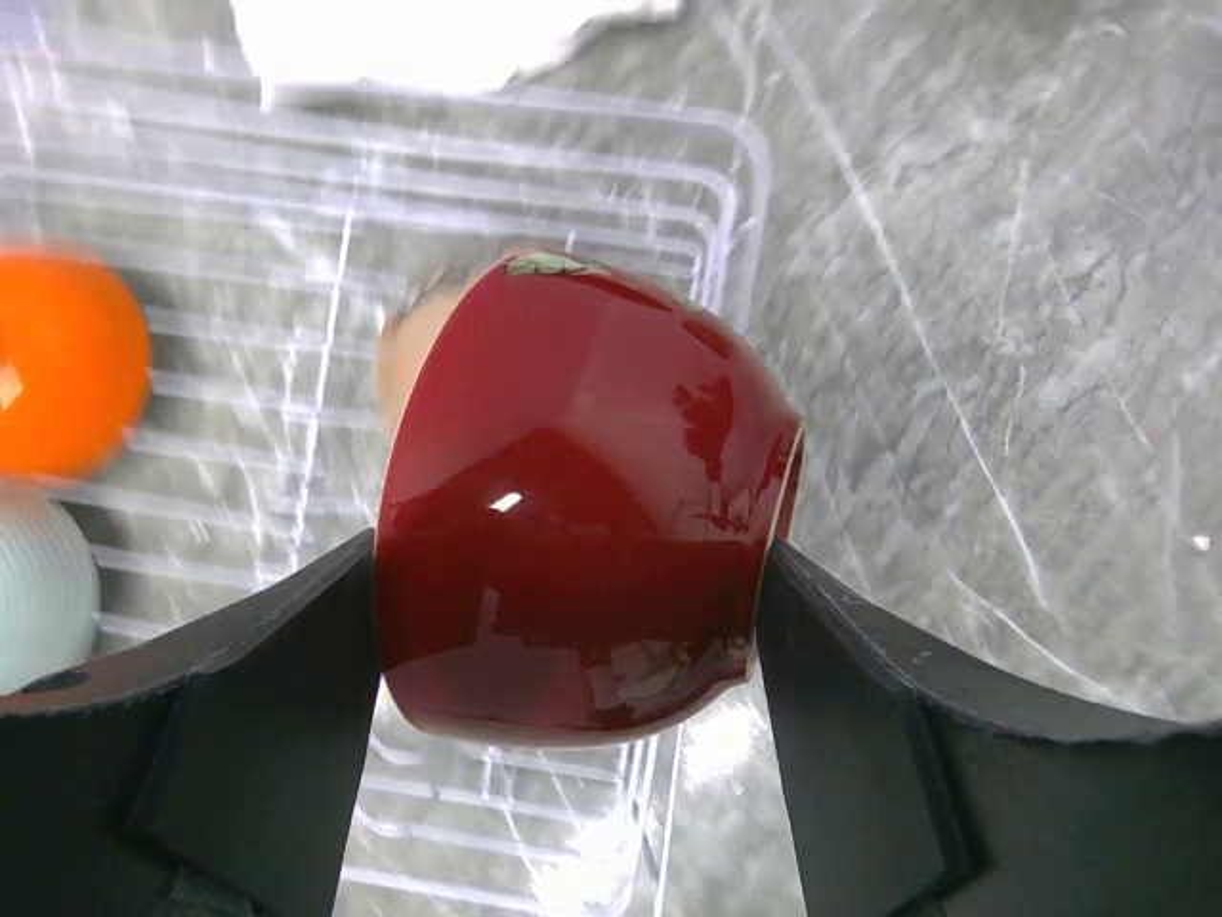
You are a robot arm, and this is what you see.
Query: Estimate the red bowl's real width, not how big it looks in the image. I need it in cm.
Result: 6.9
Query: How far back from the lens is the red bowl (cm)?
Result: 12.5
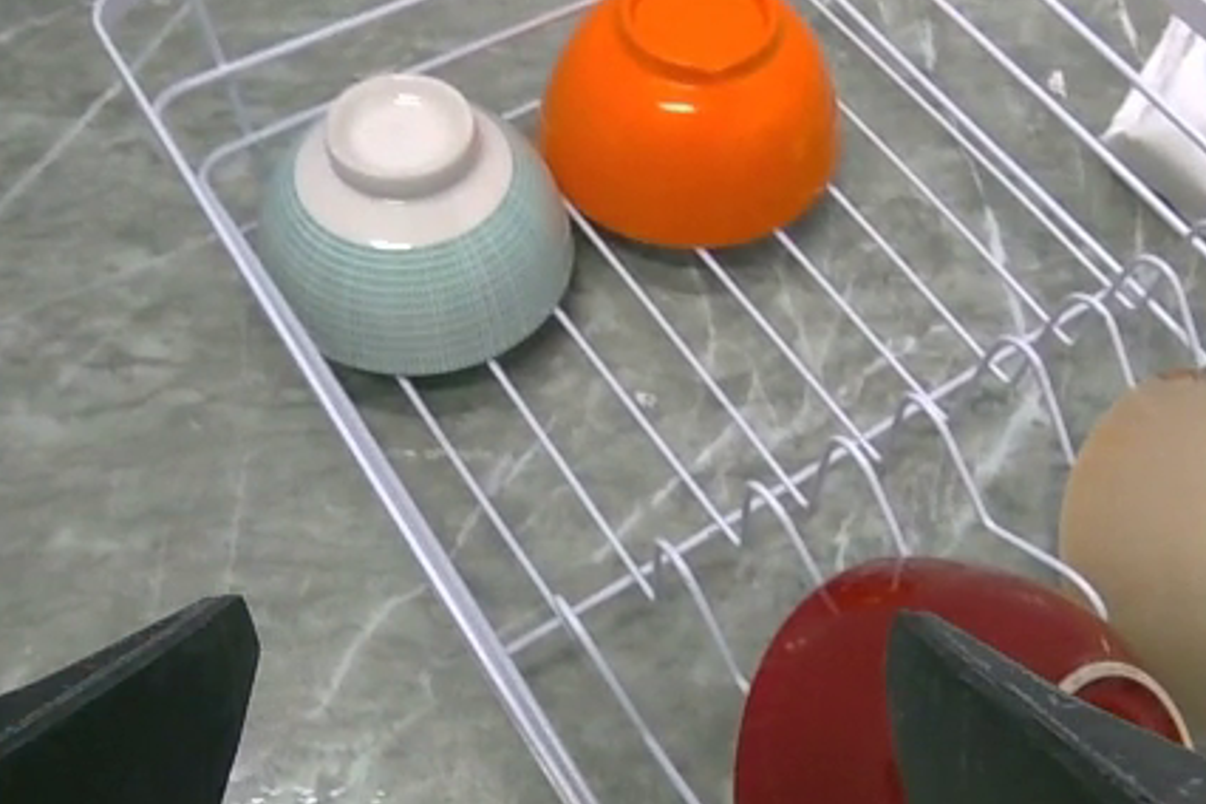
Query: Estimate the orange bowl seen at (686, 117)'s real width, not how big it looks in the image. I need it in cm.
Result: 10.2
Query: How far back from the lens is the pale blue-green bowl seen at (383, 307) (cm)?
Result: 35.5
